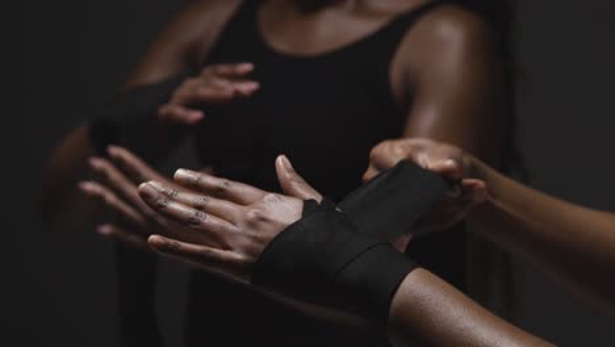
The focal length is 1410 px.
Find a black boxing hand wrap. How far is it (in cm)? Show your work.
Pixel: (333, 264)
Edges: (267, 246), (400, 283)
Size in pixels = √((400 - 267)² + (283 - 246)²) = 138 px
True size ≈ 12.5 cm
Depth = focal length · true size / size in pixels = 1410 · 12.5 / 138 = 127.7 cm
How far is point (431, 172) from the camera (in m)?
1.496
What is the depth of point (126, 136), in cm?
190.3
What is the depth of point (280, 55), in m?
1.770
